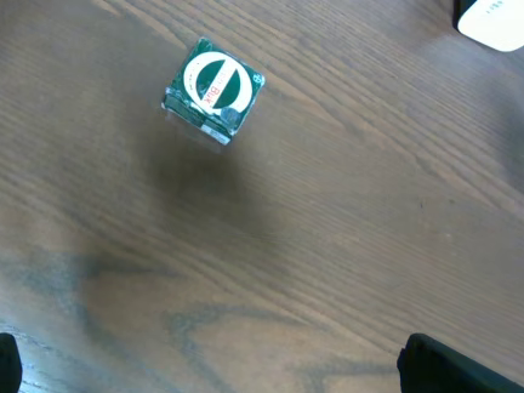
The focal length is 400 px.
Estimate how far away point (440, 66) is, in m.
0.427
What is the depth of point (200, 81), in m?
0.304
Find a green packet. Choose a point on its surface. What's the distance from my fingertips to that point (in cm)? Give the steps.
Where the fingertips would meet: at (202, 358), depth: about 9.5 cm
Green packet: at (212, 90), depth: about 30.5 cm
Ahead = object depth - fingertip depth = 30.5 - 9.5 = 21.0 cm
Right of the fingertips: about 0.6 cm
Down from the fingertips: about -13.4 cm
Distance = sqrt(ahead^2 + right^2 + down^2) = sqrt(21.0^2 + 0.6^2 + (-13.4)^2) = 24.9 cm
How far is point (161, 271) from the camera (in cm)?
28.4
